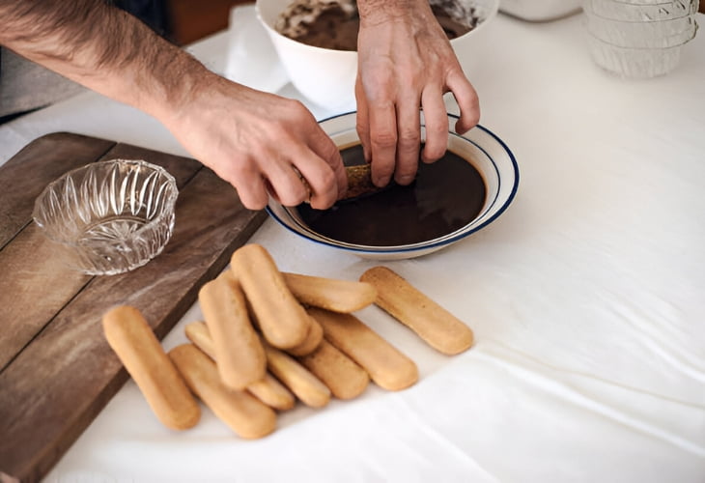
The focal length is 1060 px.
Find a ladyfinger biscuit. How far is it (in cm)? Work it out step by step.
Location: (151, 367)
Edge pixels: (112, 308), (189, 427)
Size in pixels = sqrt((189 - 112)**2 + (427 - 308)**2) = 142 px
Actual size ~ 10.4 cm
Distance from the camera = focal length * actual size / size in pixels = 1060 * 10.4 / 142 = 77.6 cm
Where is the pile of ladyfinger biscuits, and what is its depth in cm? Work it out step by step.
Location: (276, 345)
Edge pixels: (126, 365), (462, 322)
Size in pixels = sqrt((462 - 126)**2 + (365 - 322)**2) = 339 px
Actual size ~ 25.1 cm
Distance from the camera = focal length * actual size / size in pixels = 1060 * 25.1 / 339 = 78.5 cm
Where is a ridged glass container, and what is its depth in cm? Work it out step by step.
Location: (108, 215)
Edge pixels: (39, 225), (174, 202)
Size in pixels = sqrt((174 - 39)**2 + (225 - 202)**2) = 137 px
Actual size ~ 12.1 cm
Distance from the camera = focal length * actual size / size in pixels = 1060 * 12.1 / 137 = 93.6 cm
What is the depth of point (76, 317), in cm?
84.6
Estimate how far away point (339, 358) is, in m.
0.79
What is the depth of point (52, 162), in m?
1.02
